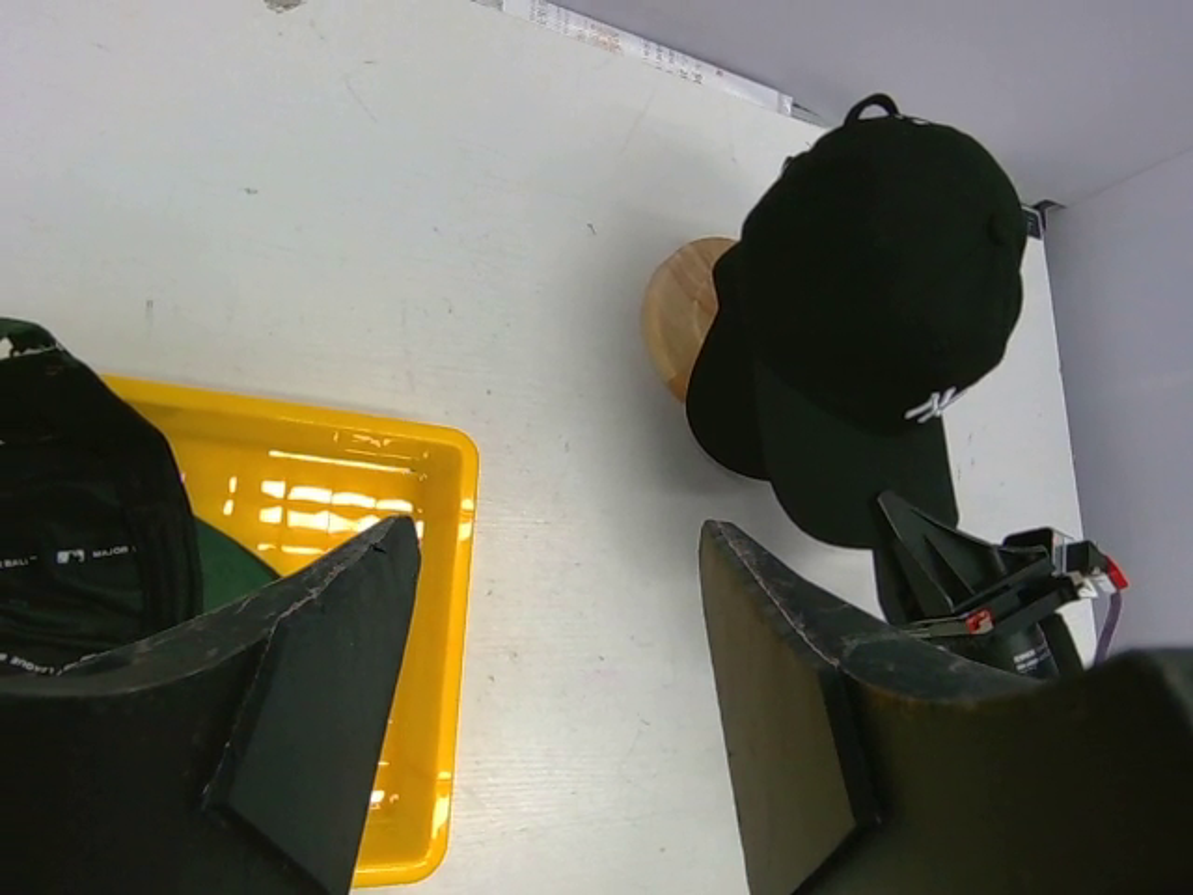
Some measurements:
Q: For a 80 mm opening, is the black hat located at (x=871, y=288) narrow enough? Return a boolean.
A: false
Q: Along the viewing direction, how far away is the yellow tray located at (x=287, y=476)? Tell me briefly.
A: 448 mm from the camera.
